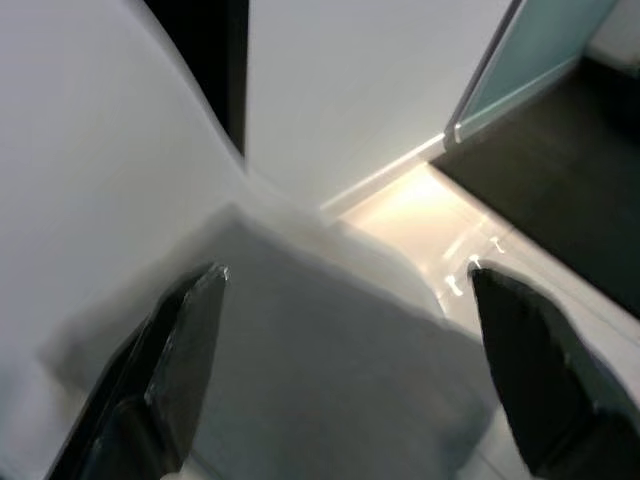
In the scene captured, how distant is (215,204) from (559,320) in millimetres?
571

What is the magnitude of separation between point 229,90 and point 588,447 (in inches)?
25.38

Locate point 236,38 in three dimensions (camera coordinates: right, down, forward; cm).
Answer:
(-12.1, -27.8, 56.5)

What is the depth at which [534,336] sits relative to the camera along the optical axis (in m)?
0.083

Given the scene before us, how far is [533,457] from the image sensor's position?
8.0cm

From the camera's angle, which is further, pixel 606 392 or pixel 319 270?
pixel 319 270

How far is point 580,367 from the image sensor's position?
7.2 centimetres

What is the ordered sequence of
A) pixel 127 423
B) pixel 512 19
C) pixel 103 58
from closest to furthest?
1. pixel 127 423
2. pixel 103 58
3. pixel 512 19

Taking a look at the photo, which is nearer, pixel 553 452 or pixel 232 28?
pixel 553 452

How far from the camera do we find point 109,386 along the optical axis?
7.0cm

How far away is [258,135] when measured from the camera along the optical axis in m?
0.756

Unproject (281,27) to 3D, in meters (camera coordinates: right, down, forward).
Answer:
(-0.064, -0.321, 0.619)

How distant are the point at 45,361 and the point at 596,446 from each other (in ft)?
1.797

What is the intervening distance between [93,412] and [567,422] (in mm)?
81

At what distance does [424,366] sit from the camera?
457mm

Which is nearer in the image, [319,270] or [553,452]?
[553,452]

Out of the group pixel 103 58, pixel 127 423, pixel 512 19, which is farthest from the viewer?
pixel 512 19

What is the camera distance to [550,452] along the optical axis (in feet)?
0.249

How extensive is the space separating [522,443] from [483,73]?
53.52 inches

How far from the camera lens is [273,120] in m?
0.753

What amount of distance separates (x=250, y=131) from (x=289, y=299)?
1.233 ft

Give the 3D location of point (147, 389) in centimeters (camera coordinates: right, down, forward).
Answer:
(-3.0, 2.6, 6.9)

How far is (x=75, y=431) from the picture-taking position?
64 mm
